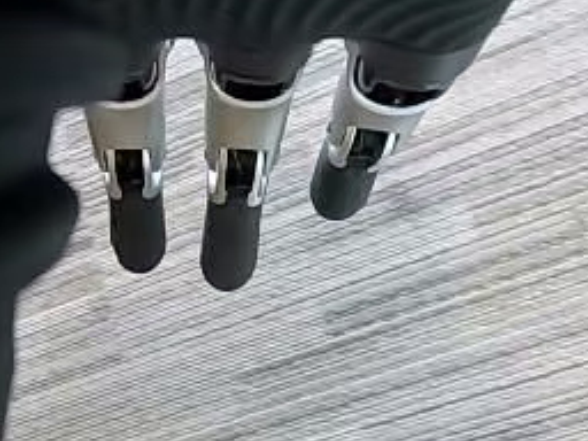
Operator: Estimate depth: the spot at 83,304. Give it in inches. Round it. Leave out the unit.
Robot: 23
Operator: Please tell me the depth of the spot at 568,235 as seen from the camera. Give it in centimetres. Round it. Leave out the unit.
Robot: 55
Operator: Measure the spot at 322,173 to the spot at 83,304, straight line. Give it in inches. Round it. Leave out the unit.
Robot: 18
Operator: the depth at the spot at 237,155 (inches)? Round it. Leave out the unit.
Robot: 6
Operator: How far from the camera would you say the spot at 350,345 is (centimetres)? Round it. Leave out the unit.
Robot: 54
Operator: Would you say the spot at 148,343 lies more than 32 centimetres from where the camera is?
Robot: yes
